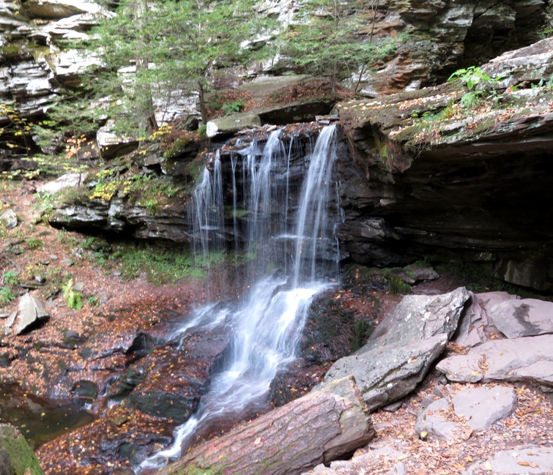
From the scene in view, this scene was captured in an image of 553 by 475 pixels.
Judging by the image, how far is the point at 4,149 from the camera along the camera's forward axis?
15680mm

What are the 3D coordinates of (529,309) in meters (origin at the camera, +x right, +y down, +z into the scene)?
(3.60, 1.03, 4.93)

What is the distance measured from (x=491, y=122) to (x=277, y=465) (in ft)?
15.2

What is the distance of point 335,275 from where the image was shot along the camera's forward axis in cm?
937

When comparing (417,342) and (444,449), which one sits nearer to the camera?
(444,449)

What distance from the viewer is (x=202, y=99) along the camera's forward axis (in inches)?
470

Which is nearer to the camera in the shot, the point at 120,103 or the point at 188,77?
the point at 188,77

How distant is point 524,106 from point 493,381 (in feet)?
10.7

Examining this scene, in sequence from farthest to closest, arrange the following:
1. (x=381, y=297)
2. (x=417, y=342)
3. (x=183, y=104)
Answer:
(x=183, y=104) → (x=381, y=297) → (x=417, y=342)

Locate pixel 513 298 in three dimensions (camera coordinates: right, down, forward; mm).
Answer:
(3870, 991, 5656)

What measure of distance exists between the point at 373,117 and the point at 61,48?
49.7 ft

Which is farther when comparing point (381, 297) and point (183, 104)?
point (183, 104)

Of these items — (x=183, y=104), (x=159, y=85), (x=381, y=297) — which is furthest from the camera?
(x=183, y=104)

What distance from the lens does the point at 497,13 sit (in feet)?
37.2

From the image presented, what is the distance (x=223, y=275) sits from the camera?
37.0 ft

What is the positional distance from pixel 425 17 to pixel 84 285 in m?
14.2

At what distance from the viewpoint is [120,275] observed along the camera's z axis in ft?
39.6

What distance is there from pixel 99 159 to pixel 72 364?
952cm

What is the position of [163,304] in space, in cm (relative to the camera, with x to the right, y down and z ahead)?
(-342, 204, 1052)

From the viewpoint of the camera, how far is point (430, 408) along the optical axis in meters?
3.84

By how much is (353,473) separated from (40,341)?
370 inches

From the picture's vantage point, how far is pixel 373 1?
1167cm

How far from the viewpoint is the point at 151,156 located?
1154 cm
